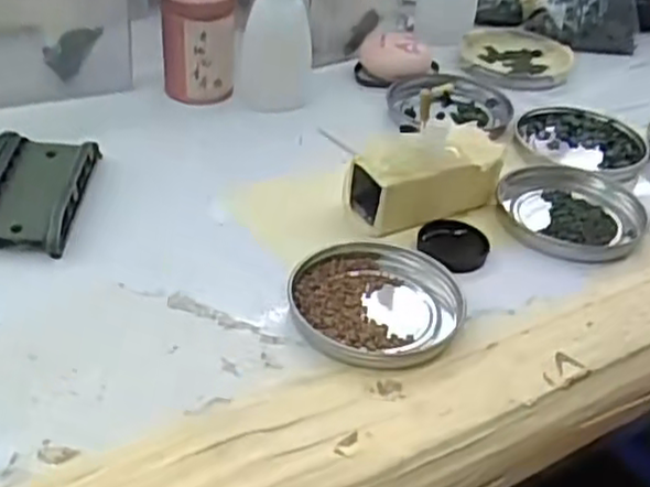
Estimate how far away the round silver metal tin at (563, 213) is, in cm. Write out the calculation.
Opposite edges: (495, 197), (647, 231)
True span ≈ 8.4 cm
Apparent span = √((647 − 495)² + (231 − 197)²) = 156 px
Focal length ≈ 790 px
Depth = focal length × true span / apparent span = 790 × 8.4 / 156 = 42.5 cm
